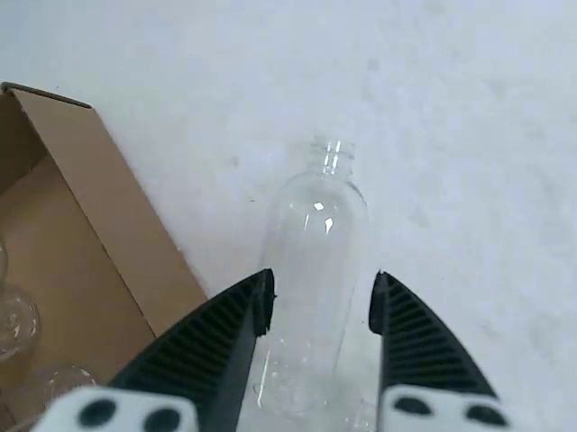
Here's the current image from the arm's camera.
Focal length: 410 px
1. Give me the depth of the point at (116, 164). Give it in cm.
It's about 20.4 cm away.
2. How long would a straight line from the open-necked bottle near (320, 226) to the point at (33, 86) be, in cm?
It comes to 17.6 cm.
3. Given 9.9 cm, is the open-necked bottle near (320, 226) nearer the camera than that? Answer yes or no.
no
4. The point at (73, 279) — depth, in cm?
I'd say 23.1 cm.
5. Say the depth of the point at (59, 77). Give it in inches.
The camera is 8.7 in from the point at (59, 77).
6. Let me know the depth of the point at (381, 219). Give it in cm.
About 18.4 cm from the camera.
